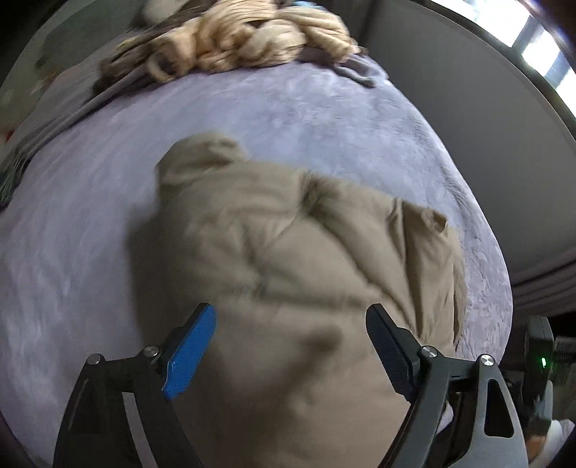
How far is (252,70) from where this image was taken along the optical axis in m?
0.443

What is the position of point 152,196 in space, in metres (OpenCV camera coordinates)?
(-0.198, -0.073, 0.278)

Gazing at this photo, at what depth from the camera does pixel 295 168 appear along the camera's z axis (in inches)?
8.00

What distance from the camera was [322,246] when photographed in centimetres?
17.1

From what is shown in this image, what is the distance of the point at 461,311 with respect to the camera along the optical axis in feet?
0.634

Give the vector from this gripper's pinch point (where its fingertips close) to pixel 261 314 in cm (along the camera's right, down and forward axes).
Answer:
(-1.9, 1.3, 1.8)

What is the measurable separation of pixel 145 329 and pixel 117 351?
0.204 ft

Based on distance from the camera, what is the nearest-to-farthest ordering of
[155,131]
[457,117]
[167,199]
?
[167,199]
[155,131]
[457,117]

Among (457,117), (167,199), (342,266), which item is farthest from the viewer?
(457,117)

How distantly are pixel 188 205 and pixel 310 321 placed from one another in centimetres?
13.8

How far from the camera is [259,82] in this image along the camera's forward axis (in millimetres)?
407

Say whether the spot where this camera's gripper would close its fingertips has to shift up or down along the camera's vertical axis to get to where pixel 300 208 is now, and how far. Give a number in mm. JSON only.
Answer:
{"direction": "up", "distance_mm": 67}

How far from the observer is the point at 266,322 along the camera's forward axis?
147 mm

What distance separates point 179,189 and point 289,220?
114 mm

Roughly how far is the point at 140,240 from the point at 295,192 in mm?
215

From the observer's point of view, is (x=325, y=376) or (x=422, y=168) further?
(x=422, y=168)

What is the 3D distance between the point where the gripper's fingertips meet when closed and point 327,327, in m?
0.038

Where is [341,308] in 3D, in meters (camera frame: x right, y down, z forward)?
(0.038, 0.045, 0.153)

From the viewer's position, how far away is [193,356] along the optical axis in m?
0.084

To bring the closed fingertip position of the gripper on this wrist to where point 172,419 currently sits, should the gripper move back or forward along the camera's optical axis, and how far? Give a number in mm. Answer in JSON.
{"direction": "back", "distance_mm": 89}

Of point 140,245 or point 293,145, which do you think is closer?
point 140,245

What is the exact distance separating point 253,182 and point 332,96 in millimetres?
375

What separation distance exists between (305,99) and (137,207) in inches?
14.84

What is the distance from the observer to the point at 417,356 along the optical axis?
67 millimetres

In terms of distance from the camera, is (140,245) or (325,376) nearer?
(325,376)

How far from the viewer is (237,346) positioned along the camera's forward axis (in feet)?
0.463

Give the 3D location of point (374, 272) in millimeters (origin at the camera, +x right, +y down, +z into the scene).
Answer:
(68, 21, 166)
